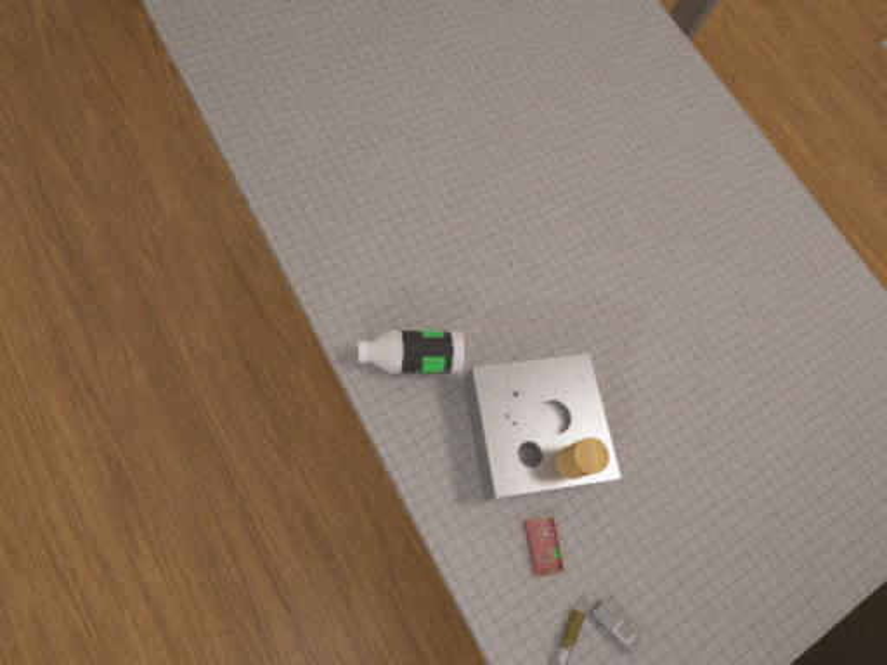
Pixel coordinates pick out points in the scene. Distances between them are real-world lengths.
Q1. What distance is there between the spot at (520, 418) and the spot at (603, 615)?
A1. 27.3 centimetres

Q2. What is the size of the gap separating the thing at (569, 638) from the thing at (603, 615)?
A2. 0.9 centimetres

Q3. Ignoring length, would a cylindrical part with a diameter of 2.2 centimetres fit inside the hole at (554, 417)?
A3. yes

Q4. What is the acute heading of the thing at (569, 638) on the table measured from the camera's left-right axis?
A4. 63°

